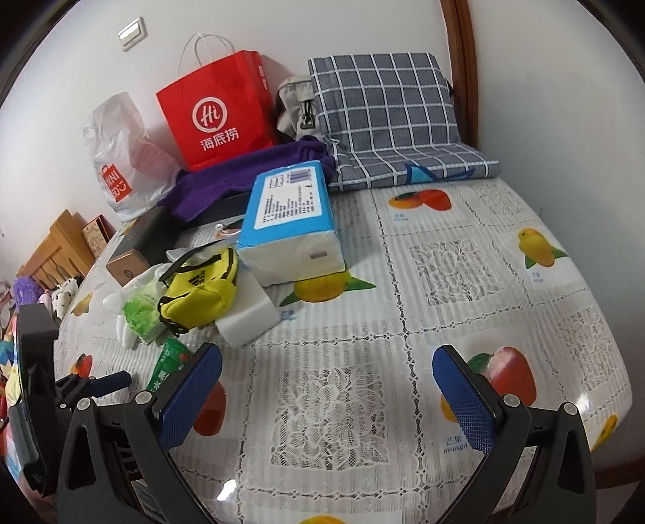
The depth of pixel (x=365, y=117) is 38.0 cm.
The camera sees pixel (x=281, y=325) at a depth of 21.0 cm.
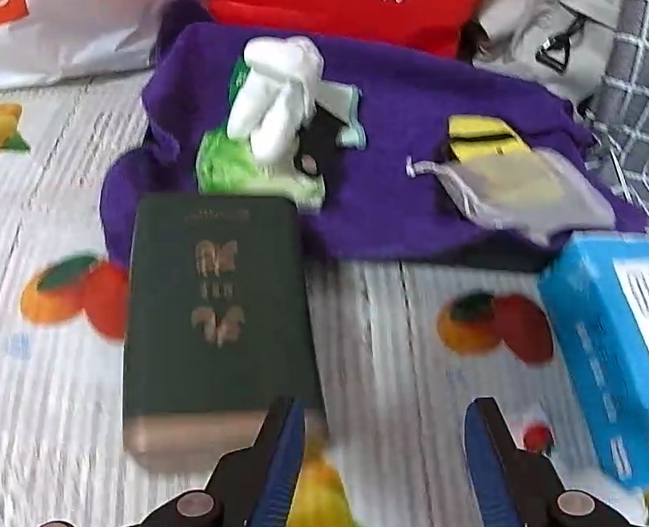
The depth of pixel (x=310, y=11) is 37.5 cm.
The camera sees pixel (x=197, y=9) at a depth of 36.3 cm.
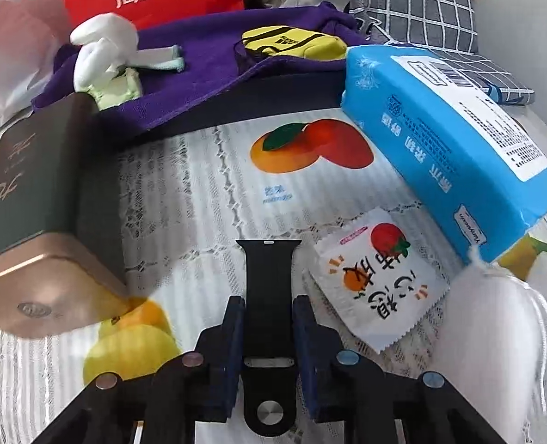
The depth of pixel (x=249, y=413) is 9.7 cm.
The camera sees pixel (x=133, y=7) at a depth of 24.3 cm.
